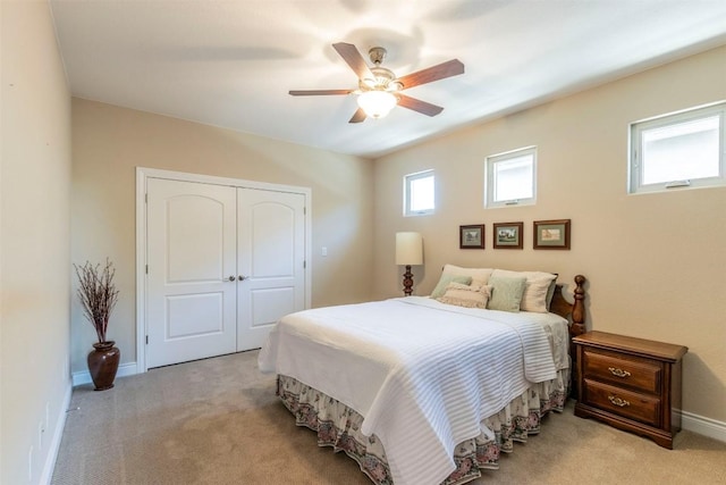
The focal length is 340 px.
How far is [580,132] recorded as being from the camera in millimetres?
2953

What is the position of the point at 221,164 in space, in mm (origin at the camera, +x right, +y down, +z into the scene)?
(-1598, -886, 3900)

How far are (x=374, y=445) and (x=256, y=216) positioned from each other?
3.05 meters

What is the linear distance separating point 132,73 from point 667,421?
14.5 ft

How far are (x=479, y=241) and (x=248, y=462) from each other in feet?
9.53

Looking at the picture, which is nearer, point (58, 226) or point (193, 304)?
point (58, 226)

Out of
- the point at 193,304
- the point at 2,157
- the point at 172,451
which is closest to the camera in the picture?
the point at 2,157

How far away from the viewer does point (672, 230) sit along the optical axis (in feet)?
8.02

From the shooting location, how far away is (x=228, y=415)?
2.54m

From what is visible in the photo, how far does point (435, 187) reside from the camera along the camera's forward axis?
4.25 m

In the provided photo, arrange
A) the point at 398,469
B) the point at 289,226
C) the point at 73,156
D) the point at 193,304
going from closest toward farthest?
the point at 398,469
the point at 73,156
the point at 193,304
the point at 289,226

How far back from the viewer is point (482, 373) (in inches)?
77.7

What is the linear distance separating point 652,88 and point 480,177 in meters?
1.55

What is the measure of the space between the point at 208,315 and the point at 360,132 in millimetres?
2692

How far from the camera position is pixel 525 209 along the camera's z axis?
132 inches

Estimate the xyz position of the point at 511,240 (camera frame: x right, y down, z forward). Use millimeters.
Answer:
(1482, -23, 3449)

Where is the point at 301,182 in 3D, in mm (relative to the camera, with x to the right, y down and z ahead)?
(-810, -788, 4516)

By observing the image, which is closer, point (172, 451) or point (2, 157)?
point (2, 157)

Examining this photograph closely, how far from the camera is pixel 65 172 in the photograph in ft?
8.86

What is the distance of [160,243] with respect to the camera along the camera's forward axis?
3.54m

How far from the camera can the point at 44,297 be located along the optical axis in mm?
1865

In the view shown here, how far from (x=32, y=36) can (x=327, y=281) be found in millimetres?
3671

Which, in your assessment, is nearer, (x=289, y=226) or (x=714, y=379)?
(x=714, y=379)
